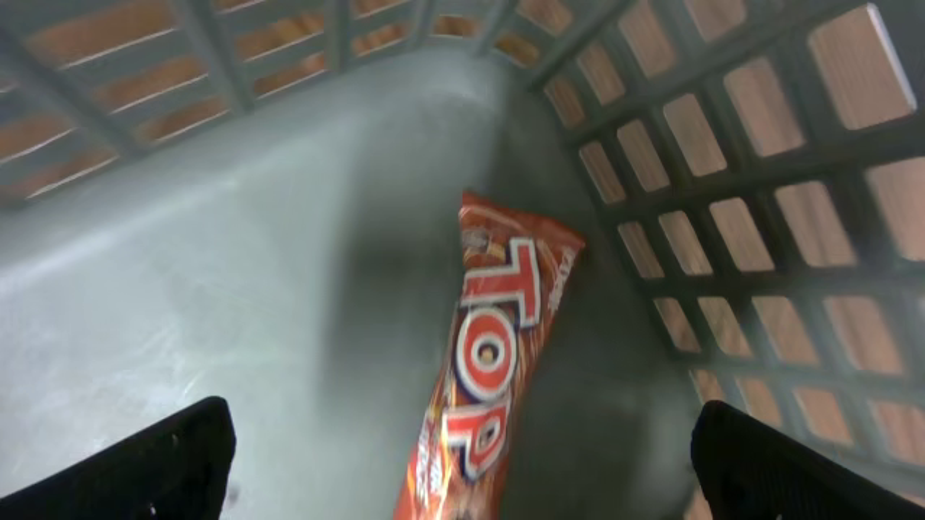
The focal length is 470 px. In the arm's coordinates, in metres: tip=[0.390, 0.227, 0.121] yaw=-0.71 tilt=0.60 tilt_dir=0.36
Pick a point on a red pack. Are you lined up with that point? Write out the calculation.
Red pack: at (522, 247)
Where the gripper would land if lowered vertically: (388, 360)
Offset right in the picture: about 0.051 m
Offset up in the picture: about 0.045 m
Picture right, in the arm's axes = (cos(yaw), sin(yaw)) = (cos(-0.71), sin(-0.71)) = (0.758, -0.652)
Picture up, in the arm's axes = (-sin(yaw), cos(yaw)) = (0.652, 0.758)
Move = offset right * picture right + offset up * picture up = 0.051 * (0.758, -0.652) + 0.045 * (0.652, 0.758) = (0.068, 0.001) m
Goal = tip + move = (0.390, 0.227) + (0.068, 0.001) = (0.458, 0.228) m
Distance to move = sqrt(0.068^2 + 0.001^2) = 0.068 m
Lined up (within 0.02 m)? 0.068 >= 0.02, so no
